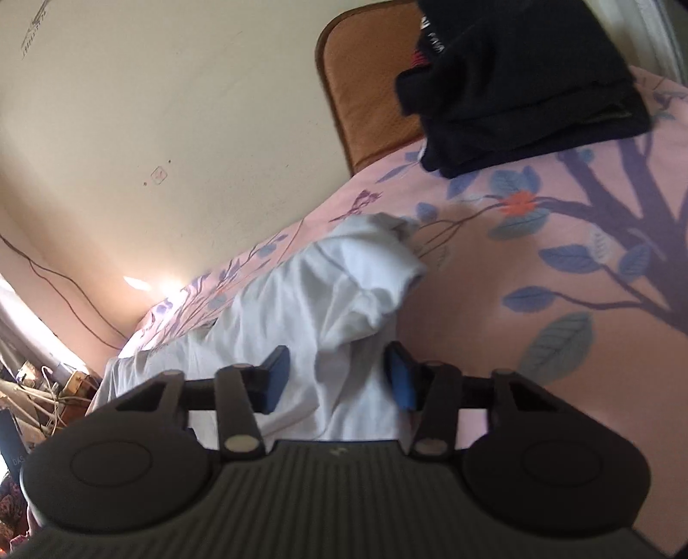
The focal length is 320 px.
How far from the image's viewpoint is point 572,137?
0.512ft

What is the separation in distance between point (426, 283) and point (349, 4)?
383mm

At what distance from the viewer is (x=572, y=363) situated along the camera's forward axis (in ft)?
0.319

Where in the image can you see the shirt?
[335, 301]

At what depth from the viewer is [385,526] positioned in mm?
37

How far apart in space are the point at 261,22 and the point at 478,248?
416 mm

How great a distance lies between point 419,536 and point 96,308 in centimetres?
100.7

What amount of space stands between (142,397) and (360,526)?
67 mm

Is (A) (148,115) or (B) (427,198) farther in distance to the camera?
(A) (148,115)

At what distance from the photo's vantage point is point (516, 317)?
0.130 m

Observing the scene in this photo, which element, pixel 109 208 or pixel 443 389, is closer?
pixel 443 389

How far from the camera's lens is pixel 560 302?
0.386 ft

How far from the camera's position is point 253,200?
1.669ft

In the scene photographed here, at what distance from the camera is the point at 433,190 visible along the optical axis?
0.834 ft

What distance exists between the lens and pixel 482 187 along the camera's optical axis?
0.685 feet

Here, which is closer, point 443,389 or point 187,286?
point 443,389

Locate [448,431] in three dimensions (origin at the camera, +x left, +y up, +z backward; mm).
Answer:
(-24, -33, -61)

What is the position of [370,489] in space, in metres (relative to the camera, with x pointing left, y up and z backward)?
(-0.005, -0.035, -0.046)
